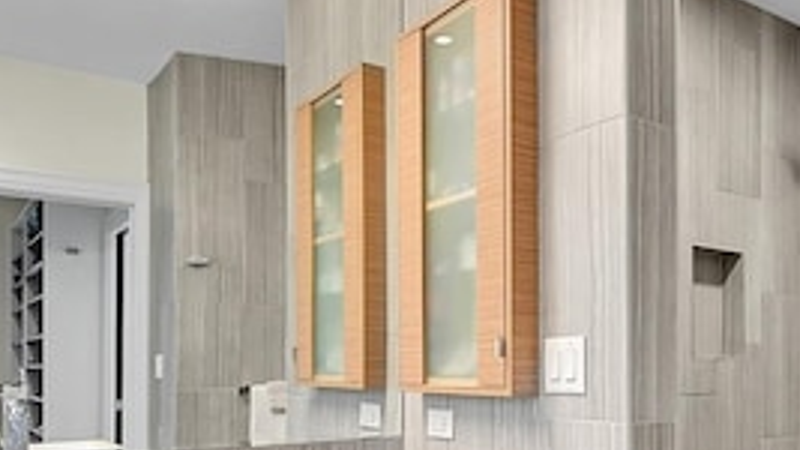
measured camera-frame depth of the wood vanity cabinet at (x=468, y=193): 6.0 ft.
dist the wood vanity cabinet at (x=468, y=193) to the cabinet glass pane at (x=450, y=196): 0.2 ft.
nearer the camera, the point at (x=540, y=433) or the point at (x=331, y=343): The point at (x=540, y=433).
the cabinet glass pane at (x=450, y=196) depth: 6.2 ft.
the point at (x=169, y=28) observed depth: 6.1 ft.
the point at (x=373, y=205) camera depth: 6.8 ft.
